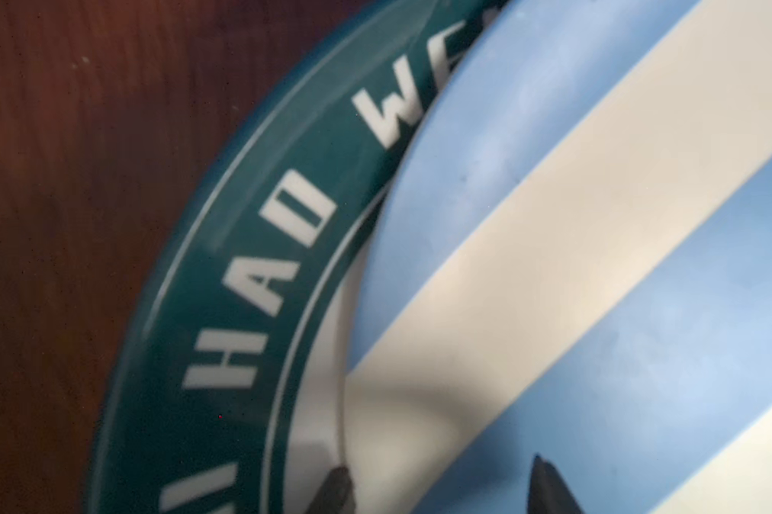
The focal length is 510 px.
- I want to know how far the round teal-rimmed lettered plate at (217,451) is from the camera. [inches]
- ~3.3 inches
- left/right distance from the fingertips to the round teal-rimmed lettered plate at (217,451)
[inches]
- 1.4 inches to the left
